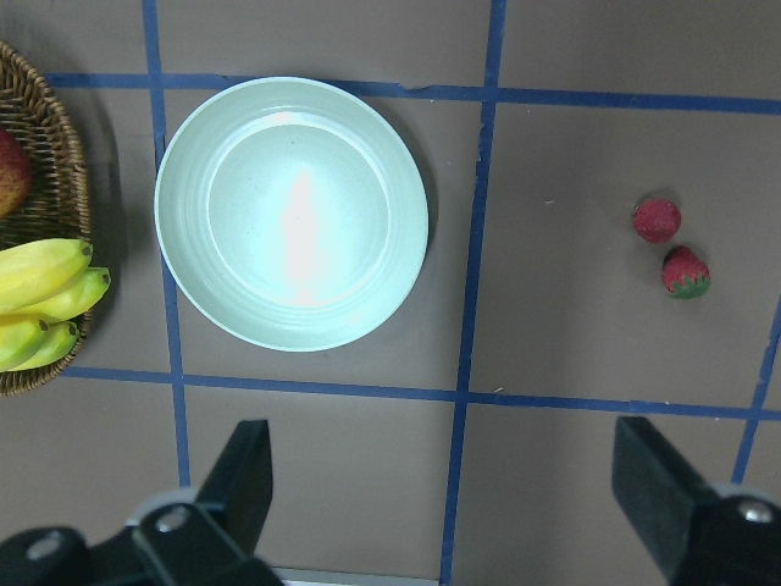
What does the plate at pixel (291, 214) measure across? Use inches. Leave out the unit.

7.8

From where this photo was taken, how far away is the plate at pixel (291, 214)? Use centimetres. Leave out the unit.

43.0

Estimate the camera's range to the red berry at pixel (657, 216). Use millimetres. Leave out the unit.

400

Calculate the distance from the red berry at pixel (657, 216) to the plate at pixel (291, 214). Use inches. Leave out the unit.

10.4

